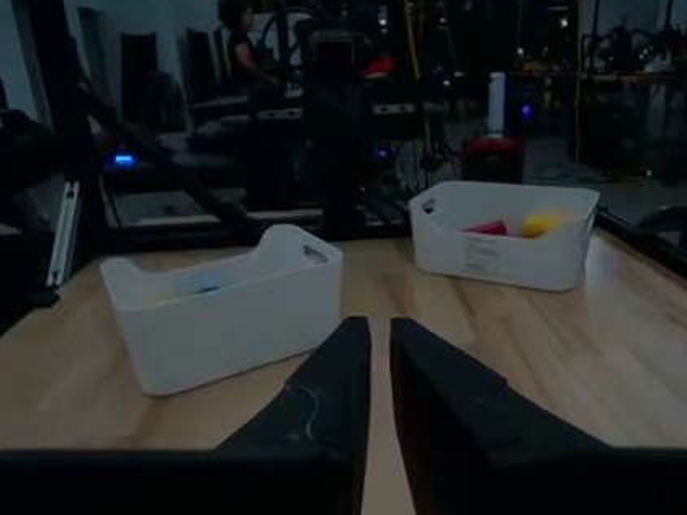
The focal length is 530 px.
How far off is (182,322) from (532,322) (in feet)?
1.042

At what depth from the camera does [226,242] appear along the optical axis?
2.502 feet

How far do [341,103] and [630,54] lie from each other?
15.570ft

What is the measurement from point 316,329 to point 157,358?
13.5 centimetres

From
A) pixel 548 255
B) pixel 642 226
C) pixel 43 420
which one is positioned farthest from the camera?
pixel 642 226

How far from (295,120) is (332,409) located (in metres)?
0.533

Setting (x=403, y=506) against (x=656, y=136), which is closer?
(x=403, y=506)

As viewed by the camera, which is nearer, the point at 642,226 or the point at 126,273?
the point at 126,273

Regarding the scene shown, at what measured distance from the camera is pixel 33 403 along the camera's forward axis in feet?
1.372

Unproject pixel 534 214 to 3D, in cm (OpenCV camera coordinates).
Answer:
(23.8, -5.3, 67.0)

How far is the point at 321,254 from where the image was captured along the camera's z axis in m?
0.505

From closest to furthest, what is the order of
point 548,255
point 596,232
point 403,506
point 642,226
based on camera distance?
1. point 403,506
2. point 548,255
3. point 642,226
4. point 596,232

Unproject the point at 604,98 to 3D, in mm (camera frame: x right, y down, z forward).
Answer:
(2214, -1349, 4529)

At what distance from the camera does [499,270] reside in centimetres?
58.5

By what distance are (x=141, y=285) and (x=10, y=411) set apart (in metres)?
0.149

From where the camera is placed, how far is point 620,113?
447.0cm

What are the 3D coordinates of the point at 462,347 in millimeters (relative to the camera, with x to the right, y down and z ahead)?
(103, 79, 469)

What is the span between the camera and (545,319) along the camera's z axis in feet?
1.676

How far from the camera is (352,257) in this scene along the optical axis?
0.701 metres

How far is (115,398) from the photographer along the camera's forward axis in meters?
0.420

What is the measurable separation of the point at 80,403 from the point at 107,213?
416mm

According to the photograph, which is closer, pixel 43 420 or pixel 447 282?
pixel 43 420

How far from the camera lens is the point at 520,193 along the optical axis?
26.55 inches
